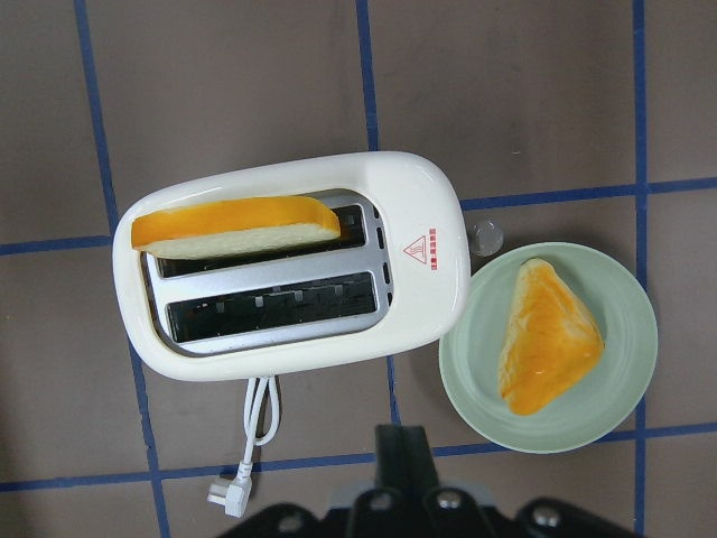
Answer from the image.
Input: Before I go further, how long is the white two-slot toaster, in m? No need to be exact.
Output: 0.21 metres
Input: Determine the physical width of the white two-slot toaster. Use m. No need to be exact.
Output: 0.13 metres
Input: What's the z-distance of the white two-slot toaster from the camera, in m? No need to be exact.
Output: 0.32 metres
